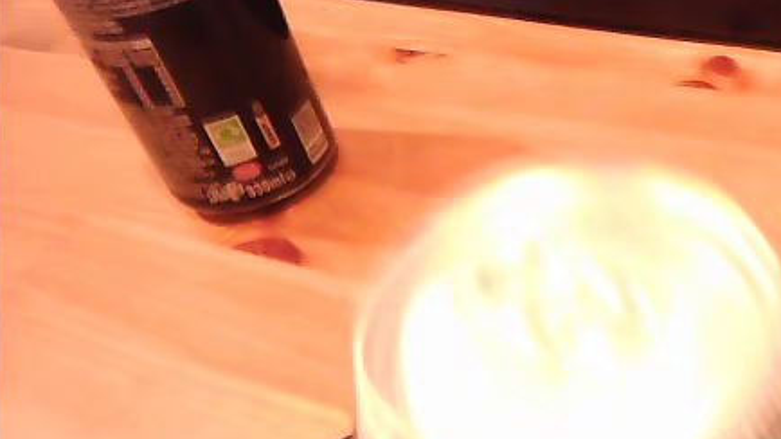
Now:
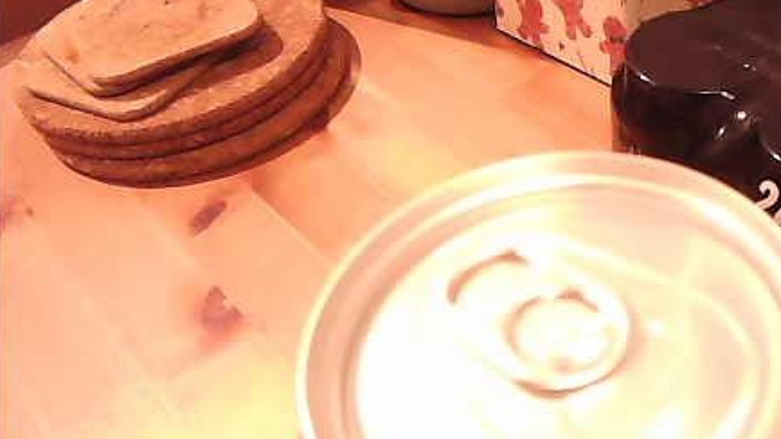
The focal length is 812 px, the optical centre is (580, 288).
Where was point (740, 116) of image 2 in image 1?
out of view
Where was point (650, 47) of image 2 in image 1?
out of view
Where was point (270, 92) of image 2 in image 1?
out of view
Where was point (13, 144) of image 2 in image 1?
out of view
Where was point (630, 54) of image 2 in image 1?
out of view
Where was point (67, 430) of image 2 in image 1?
out of view
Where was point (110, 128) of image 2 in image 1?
out of view
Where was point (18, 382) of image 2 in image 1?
out of view
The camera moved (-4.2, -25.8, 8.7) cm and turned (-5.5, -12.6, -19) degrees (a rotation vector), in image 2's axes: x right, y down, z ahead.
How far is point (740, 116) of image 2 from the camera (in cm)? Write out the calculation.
In image 1: out of view, so can't triangulate
Estimated depth ≈ 27.5 cm
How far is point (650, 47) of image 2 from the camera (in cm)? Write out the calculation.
In image 1: out of view, so can't triangulate
Estimated depth ≈ 30.5 cm
